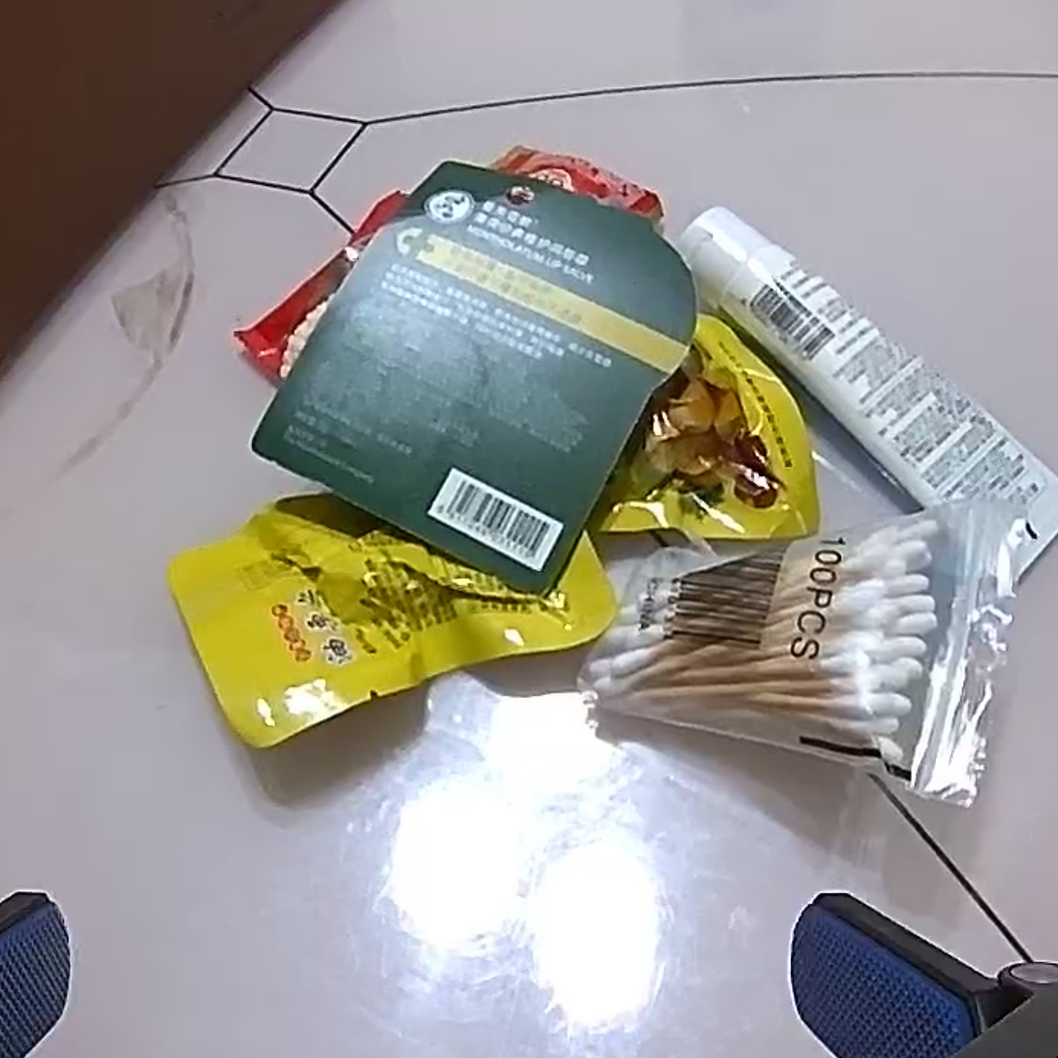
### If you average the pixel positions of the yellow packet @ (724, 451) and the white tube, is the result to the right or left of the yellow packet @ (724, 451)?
right

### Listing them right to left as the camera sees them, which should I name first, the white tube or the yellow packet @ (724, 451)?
the white tube

